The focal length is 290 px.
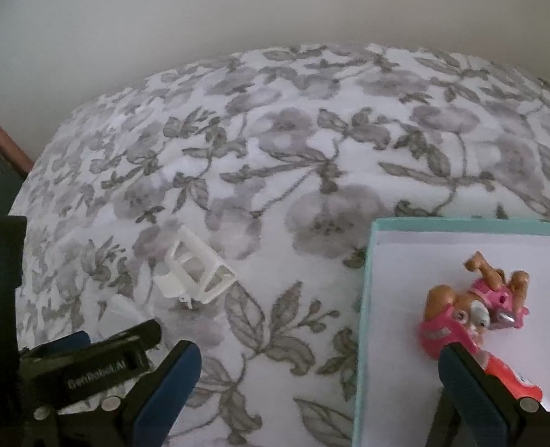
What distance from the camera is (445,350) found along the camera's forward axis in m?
0.086

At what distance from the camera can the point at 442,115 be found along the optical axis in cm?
22.7

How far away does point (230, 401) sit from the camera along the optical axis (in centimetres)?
16.3

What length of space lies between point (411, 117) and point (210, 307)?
24.0 cm

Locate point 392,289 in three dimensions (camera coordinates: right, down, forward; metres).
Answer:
(0.073, 0.040, 0.165)

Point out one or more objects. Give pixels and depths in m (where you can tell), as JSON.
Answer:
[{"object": "pale wall", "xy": [312, 0]}, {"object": "adapter", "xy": [119, 310]}, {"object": "pink toy pup", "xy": [476, 308], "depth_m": 0.116}, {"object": "teal box", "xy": [361, 350], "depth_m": 0.131}]

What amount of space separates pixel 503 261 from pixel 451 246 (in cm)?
4.1

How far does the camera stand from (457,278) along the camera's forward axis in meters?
0.155

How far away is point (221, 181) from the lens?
257 millimetres

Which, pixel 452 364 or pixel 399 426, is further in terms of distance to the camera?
pixel 399 426

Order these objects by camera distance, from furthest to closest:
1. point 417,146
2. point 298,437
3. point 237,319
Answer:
point 417,146 > point 237,319 > point 298,437

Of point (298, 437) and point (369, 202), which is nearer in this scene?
point (298, 437)

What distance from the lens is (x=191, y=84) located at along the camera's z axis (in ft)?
1.294

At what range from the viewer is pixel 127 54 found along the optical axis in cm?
48.1

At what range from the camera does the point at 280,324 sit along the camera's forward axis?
0.180 meters

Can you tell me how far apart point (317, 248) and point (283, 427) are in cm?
12.3

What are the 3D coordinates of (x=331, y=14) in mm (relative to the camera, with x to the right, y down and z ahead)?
(68, -314, 339)

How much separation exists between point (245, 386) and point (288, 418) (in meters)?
0.036
